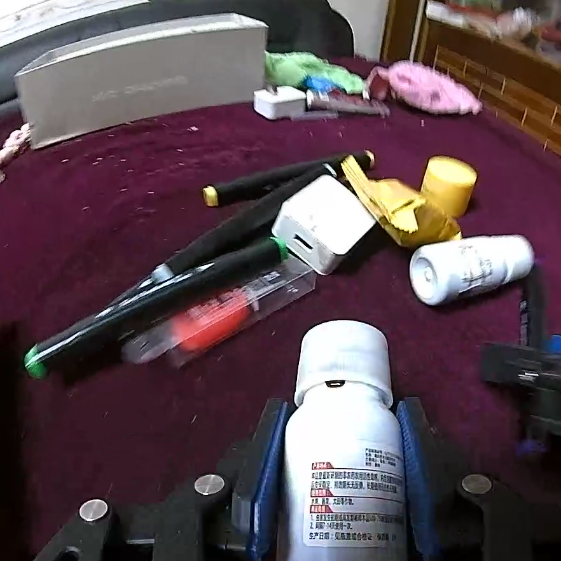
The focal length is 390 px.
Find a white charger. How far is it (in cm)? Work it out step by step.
Location: (325, 223)
Endpoints: (293, 195), (349, 251)
Size in pixels = sqrt((349 - 293)**2 + (251 - 195)**2) = 79 px
Real size ~ 4.5 cm
Depth = focal length * real size / size in pixels = 390 * 4.5 / 79 = 22.2 cm
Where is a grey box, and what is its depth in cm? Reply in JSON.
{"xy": [140, 74], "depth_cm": 31.2}
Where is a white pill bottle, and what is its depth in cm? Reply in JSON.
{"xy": [344, 474], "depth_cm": 8.3}
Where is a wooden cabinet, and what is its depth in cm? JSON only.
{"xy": [560, 93], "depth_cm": 74.7}
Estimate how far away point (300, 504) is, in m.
0.082
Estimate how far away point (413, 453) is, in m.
0.087
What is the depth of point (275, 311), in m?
0.201
